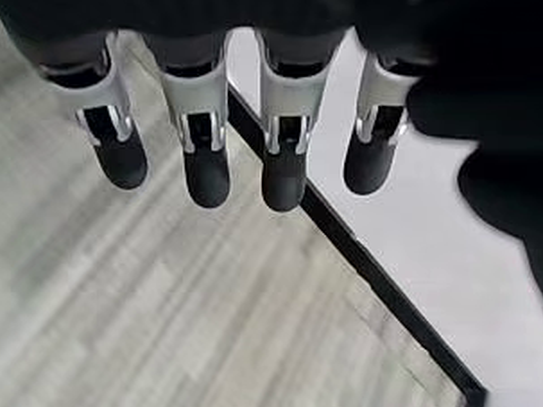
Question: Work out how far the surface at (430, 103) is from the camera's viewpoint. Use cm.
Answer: 7.2 centimeters

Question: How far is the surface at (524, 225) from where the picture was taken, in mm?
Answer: 73 millimeters

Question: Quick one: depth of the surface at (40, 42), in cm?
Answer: 10.0 centimeters

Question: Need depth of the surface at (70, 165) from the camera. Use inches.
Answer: 29.5 inches

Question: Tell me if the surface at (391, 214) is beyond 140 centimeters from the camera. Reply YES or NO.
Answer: NO

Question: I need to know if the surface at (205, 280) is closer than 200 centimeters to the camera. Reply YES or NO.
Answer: YES

